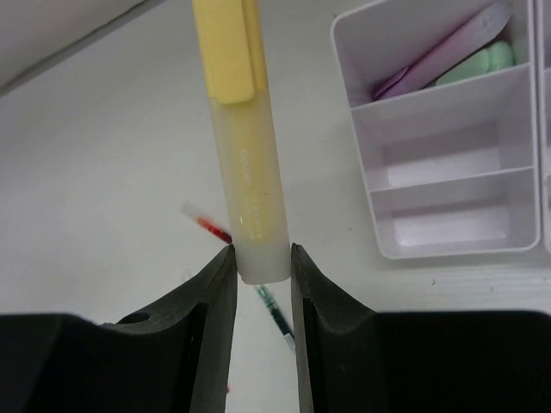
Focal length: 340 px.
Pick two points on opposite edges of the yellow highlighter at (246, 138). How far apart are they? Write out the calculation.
Actual size ≈ 2.2 cm
Edges: (217, 143), (273, 135)
Size in the image = √((273 − 217)² + (143 − 135)²) = 57 px
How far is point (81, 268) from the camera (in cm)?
49.8
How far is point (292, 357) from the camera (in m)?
0.346
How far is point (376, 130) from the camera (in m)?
0.255
